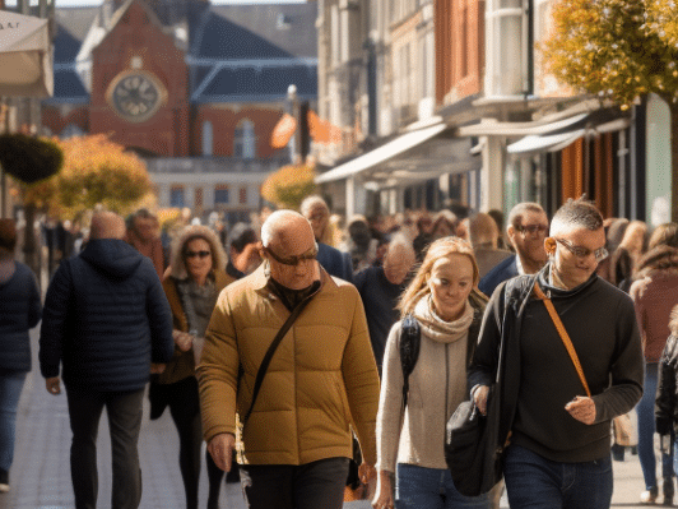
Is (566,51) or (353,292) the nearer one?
(353,292)

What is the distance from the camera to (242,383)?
788 cm

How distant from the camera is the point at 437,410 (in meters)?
7.54

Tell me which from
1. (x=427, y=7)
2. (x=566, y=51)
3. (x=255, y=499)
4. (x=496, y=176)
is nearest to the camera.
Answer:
(x=255, y=499)

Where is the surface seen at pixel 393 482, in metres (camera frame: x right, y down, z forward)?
(0.20, 0.82, 7.63)

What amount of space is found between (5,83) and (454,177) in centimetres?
4133

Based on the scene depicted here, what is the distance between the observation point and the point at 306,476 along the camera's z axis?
25.6 ft

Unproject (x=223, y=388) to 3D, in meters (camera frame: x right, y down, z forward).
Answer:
(-0.42, 0.49, 7.80)

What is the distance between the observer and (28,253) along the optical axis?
52.0m

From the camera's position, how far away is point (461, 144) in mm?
49982

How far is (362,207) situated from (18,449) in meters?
62.7

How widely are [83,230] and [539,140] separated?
35079mm

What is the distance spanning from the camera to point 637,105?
34.9 metres

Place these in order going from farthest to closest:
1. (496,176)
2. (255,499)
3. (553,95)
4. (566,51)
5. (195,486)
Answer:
(496,176) > (553,95) > (566,51) > (195,486) > (255,499)

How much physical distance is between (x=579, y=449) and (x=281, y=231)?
4.44 ft

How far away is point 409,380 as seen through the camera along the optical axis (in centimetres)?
762

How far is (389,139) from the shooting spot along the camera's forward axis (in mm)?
67115

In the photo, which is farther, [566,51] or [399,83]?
[399,83]

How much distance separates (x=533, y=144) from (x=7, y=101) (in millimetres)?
18494

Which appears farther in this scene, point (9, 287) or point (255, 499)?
point (9, 287)

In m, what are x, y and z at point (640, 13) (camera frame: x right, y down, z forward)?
(3.52, -2.82, 24.50)

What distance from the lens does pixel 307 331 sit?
7.78 meters

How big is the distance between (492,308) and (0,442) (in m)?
7.64
